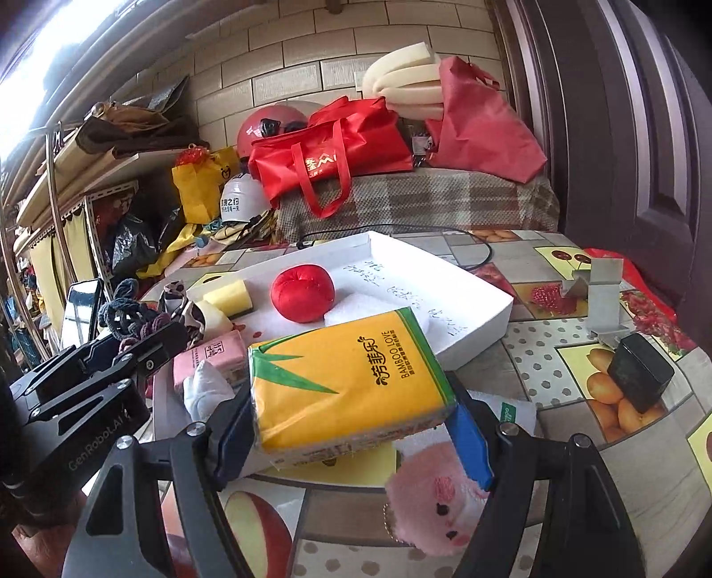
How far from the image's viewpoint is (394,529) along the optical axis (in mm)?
84

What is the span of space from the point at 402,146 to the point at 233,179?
1.686 ft

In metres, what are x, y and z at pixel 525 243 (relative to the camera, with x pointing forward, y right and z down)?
(0.423, 0.315, -0.106)

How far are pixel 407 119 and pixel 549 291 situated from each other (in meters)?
0.623

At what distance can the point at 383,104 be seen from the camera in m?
0.522

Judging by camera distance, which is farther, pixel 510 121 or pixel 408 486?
pixel 510 121

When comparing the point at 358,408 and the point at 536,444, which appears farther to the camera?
the point at 358,408

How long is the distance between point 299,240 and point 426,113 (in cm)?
49.8

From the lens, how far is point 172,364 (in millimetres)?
211

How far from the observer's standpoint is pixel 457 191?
561 millimetres

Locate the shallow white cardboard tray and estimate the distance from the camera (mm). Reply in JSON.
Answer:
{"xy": [472, 307], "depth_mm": 254}

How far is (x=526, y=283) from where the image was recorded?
31.3 cm

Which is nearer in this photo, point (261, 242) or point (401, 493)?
point (401, 493)

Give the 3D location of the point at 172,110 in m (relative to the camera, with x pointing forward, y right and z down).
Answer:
(0.706, -0.708, -0.752)

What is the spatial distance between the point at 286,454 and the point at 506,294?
0.710 ft

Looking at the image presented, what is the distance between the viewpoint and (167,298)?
211 mm

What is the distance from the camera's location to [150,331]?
0.130 meters

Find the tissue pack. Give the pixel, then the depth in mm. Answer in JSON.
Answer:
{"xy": [347, 374], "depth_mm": 97}

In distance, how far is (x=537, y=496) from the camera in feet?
0.335
